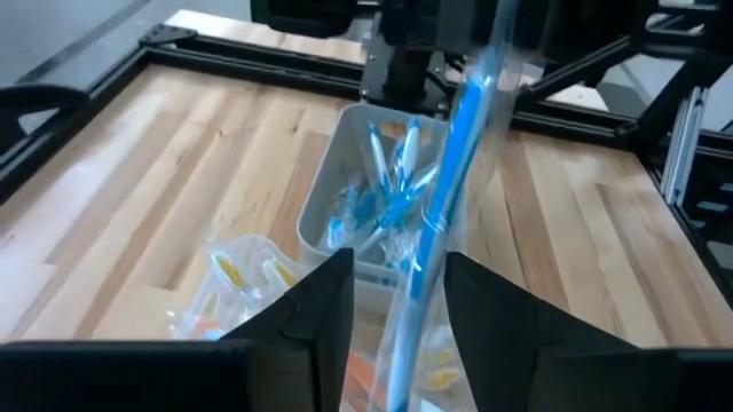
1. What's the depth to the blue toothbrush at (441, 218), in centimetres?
Roughly 10.3 centimetres from the viewpoint.
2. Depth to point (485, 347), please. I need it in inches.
Maybe 3.1 inches.
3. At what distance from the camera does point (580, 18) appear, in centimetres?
It's roughly 12.6 centimetres from the lens.
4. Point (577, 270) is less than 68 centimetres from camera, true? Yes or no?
Yes
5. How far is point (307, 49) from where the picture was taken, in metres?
Its depth is about 0.622 metres.
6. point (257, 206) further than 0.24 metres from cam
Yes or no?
Yes
